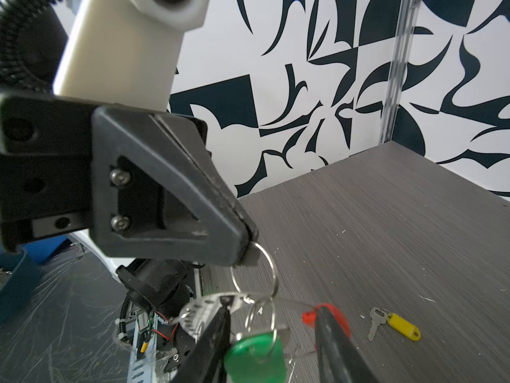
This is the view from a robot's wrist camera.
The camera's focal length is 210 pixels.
<question>which way does the yellow key tag located at (397, 322) need to move to get to the green oblong plastic key tag located at (248, 366)? left or right?</question>
<answer>left</answer>
<question>In which horizontal direction in the image should the gripper be moved to increase its clearance from the silver key?</question>
<answer>left</answer>
<question>How does the silver key compare with the green oblong plastic key tag located at (248, 366) in distance from the camera? Answer farther or closer.</question>
<answer>farther</answer>
